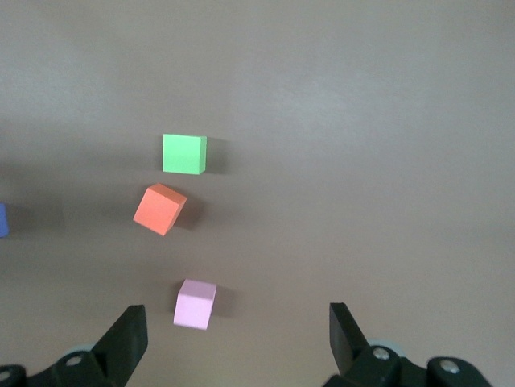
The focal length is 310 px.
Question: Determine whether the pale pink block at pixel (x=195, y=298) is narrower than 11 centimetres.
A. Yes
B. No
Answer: A

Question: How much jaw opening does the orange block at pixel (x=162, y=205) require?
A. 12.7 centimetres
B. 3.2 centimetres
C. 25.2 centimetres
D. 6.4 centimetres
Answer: D

